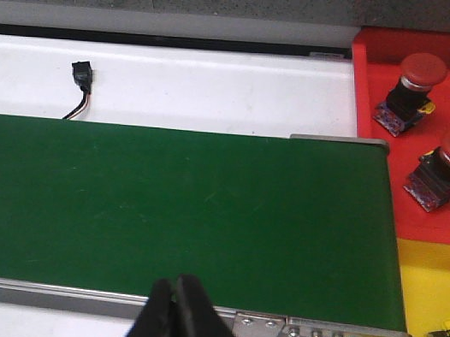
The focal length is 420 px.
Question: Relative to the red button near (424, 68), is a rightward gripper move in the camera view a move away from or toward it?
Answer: toward

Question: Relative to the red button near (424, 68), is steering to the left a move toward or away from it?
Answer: away from

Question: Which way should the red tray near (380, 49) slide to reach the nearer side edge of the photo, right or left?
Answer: right

